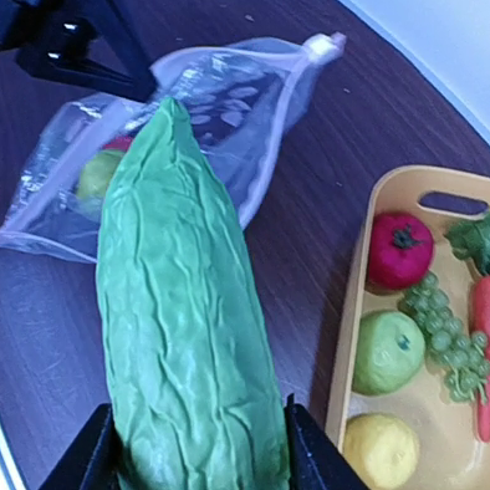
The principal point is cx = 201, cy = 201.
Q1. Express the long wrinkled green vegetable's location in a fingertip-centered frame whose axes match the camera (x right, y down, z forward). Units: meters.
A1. (-0.005, -0.029, -0.009)

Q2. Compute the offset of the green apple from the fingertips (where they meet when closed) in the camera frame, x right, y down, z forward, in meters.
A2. (0.154, 0.071, 0.223)

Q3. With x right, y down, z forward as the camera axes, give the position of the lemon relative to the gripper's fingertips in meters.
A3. (0.143, 0.146, 0.185)

